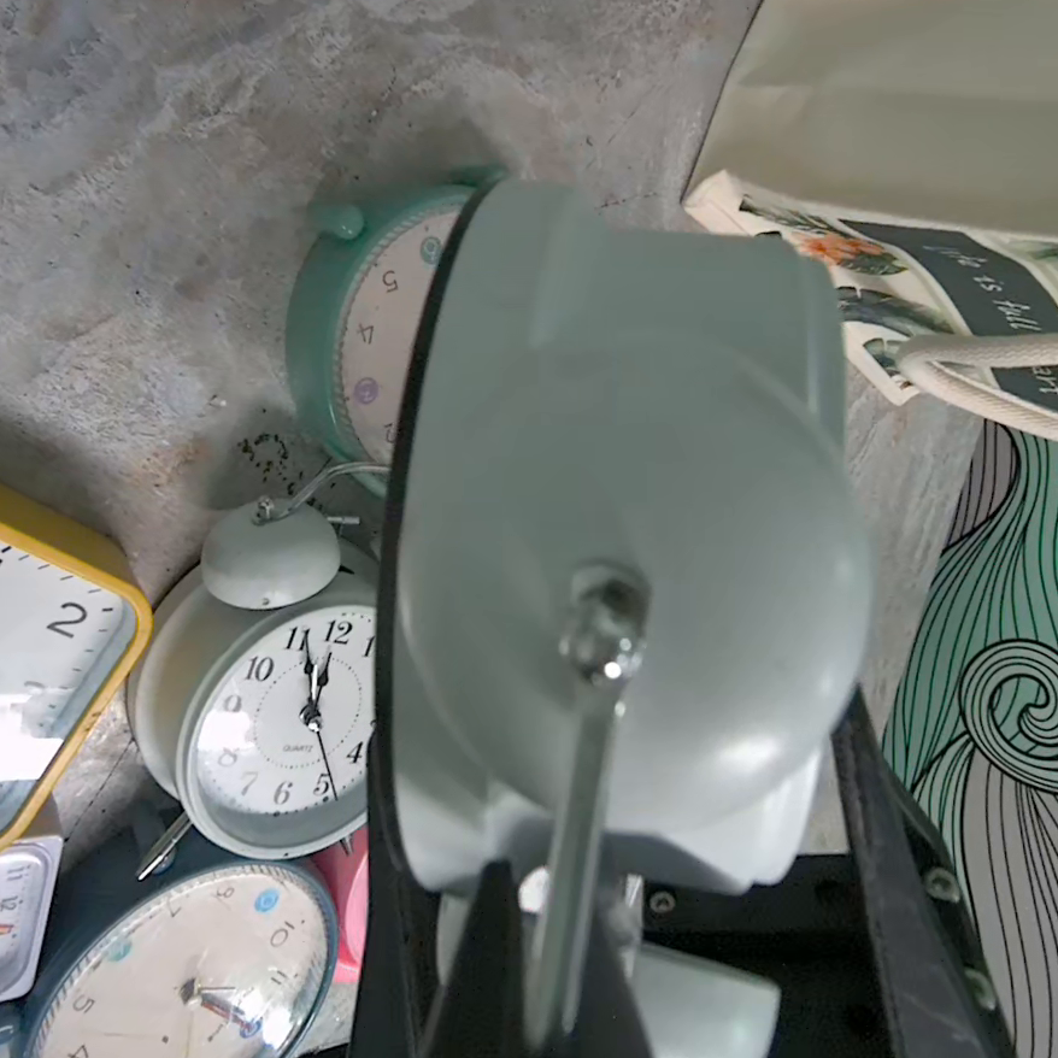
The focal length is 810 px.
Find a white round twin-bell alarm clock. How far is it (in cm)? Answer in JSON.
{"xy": [254, 699], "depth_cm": 30.3}
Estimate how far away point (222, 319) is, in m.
0.309
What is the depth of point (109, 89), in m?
0.270
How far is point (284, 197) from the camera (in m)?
0.313
